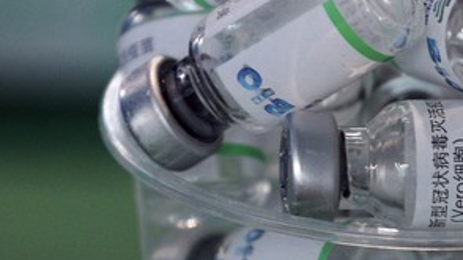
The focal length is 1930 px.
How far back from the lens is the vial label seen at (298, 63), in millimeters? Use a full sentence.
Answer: In this image, the depth of the vial label seen at (298, 63) is roughly 217 millimeters.
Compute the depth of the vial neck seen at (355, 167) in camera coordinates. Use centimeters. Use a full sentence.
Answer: Relative to the camera, the vial neck seen at (355, 167) sits at a depth of 22.0 centimeters.
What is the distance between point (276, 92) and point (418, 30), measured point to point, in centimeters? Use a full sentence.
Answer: In the real scene, point (276, 92) and point (418, 30) are separated by 1.8 centimeters, point to point.
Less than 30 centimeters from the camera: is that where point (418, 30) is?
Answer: yes
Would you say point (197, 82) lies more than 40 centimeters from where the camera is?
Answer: no
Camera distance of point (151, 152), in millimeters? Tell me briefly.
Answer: The distance from the camera to point (151, 152) is 226 millimeters.
